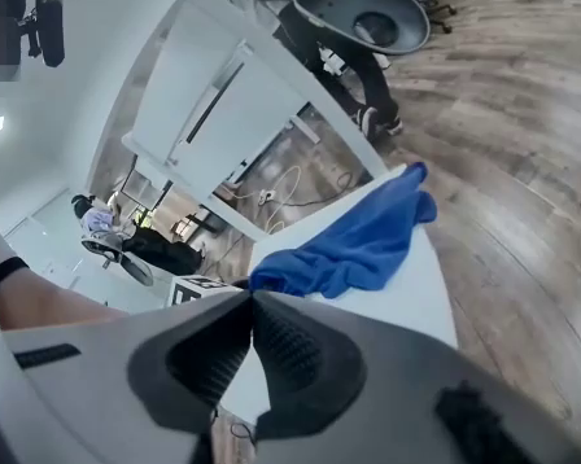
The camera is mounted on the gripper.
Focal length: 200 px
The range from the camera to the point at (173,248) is 1.90m.
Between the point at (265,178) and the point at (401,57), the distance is 1.69m.
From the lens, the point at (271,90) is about 0.23m away.
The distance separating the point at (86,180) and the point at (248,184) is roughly 2.79m.
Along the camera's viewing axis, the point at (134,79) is 1.69m out.
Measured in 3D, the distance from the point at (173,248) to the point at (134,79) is 2.52m.
